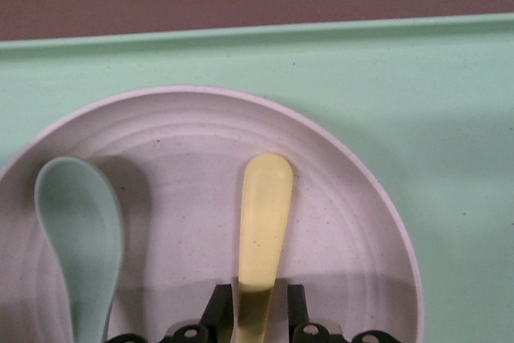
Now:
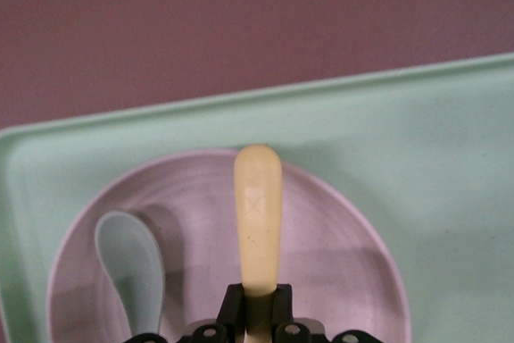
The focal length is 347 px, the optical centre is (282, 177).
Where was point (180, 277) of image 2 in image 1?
[143, 251]
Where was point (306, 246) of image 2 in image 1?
[303, 224]
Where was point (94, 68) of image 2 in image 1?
out of view
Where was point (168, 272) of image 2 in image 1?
[128, 244]
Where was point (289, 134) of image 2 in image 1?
[295, 86]
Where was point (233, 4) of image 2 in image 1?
out of view
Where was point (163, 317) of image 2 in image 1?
[116, 299]
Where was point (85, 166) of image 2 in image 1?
[31, 102]
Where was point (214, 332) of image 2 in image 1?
on the gripper
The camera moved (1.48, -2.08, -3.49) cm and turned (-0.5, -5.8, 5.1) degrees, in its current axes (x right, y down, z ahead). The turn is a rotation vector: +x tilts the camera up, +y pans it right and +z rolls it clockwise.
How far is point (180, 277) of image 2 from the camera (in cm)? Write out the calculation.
Match in image 1: (143, 251)
Lens distortion: small
Corrected for the turn = (143, 251) rotated by (0.5, 5.8, -5.1) degrees = (189, 256)
Disparity in y = 256 − 277 = -21 px
Pixels from centre = 256 − 177 = 79 px
Depth = (focal length × move down − pixels from centre × move ahead) / disparity = (347 × (-2.08) − 79 × (-3.49)) / (-21) = (-721.76 − (-275.71)) / (-21) = -446.05 / (-21) = 21.2 cm
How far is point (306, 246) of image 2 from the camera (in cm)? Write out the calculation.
Match in image 1: (303, 224)
Lens distortion: small
Corrected for the turn = (303, 224) rotated by (0.5, 5.8, -5.1) degrees = (343, 218)
Disparity in x = 343 − 306 = 37 px
Pixels from centre = 343 − 282 = 61 px
Depth = (focal length × move right − pixels from centre × move ahead) / disparity = (347 × 1.48 − 61 × (-3.49)) / 37 = (513.56 − (-212.89)) / 37 = 726.45 / 37 = 19.6 cm
